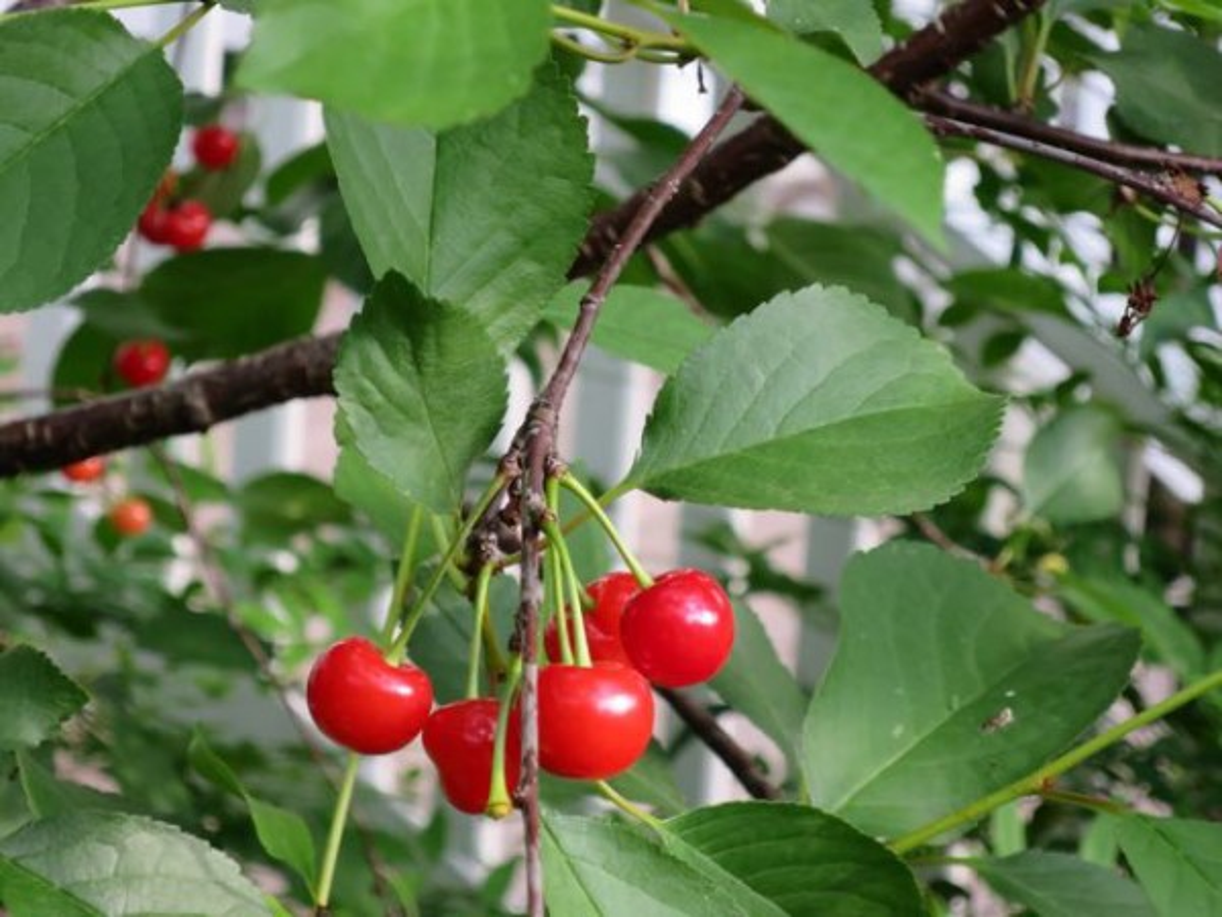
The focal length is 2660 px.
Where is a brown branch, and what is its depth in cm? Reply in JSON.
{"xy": [719, 742], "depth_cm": 55.8}
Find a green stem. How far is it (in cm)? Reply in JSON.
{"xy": [440, 571], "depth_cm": 39.5}
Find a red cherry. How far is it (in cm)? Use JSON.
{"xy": [367, 697], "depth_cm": 41.3}
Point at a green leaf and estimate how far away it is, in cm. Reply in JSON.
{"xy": [817, 414], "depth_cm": 41.7}
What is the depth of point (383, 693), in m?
0.414
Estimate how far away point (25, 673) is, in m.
0.469
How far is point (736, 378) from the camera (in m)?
0.419
